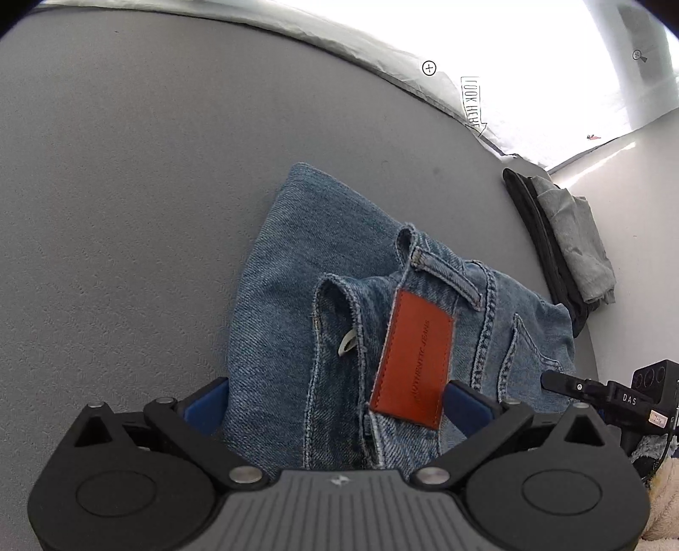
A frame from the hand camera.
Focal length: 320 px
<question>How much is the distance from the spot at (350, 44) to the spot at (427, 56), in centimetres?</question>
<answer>14.2 centimetres.</answer>
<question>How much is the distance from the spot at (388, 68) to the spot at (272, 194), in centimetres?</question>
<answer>38.1 centimetres.</answer>
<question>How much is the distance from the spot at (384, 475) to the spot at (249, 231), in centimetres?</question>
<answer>13.0 centimetres.</answer>
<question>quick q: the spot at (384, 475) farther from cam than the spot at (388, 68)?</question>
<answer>No.</answer>
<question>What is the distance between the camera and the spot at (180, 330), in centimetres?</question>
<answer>11.8 centimetres.</answer>
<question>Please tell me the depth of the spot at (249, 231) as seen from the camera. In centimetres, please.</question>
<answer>15.2 centimetres.</answer>
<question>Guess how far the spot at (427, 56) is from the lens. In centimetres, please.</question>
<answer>38.3 centimetres.</answer>
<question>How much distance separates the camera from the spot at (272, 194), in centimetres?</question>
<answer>16.8 centimetres.</answer>
